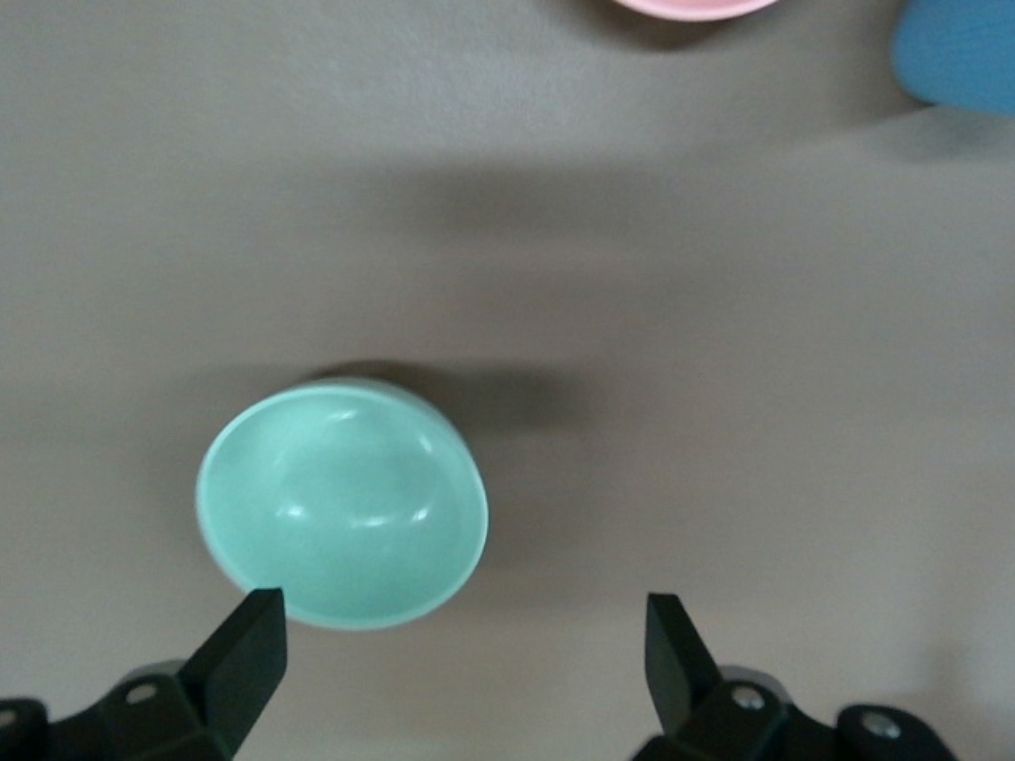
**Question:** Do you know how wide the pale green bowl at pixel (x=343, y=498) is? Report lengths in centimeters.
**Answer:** 13.5 cm

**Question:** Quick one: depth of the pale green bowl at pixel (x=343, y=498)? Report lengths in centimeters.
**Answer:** 33.6 cm

